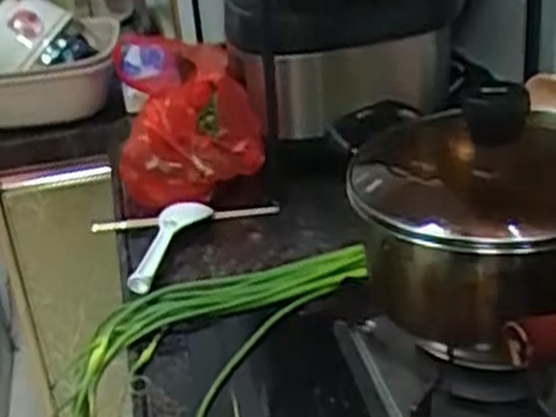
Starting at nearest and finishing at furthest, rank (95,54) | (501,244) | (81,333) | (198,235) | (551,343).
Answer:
(551,343) < (501,244) < (198,235) < (95,54) < (81,333)

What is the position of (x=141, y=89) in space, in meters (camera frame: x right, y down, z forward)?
(-0.202, -0.177, 1.241)

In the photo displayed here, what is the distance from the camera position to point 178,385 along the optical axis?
2.549ft

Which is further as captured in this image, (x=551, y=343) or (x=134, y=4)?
(x=134, y=4)

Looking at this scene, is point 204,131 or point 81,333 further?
point 81,333

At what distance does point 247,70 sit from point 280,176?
0.466ft

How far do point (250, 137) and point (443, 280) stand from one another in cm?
49.3

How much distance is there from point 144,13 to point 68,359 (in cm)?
65.4

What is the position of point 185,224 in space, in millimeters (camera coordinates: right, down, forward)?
(-108, 19, 980)

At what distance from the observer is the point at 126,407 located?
0.757 meters

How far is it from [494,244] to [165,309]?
0.409 m

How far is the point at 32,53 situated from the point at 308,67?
55.2cm

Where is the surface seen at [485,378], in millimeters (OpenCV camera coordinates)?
(163, 134, 676)

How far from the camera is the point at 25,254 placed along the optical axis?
1.472 m

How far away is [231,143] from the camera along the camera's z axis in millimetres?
1057

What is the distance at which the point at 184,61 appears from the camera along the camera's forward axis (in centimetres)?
122.5

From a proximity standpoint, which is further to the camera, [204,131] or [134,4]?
[134,4]

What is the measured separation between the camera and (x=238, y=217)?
1.018 metres

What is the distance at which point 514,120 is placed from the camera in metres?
0.687

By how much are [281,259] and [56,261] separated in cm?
66.7

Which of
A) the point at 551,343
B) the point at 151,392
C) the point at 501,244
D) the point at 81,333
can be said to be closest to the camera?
the point at 551,343

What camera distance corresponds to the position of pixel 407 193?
72.0 cm

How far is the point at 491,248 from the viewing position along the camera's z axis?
565 mm
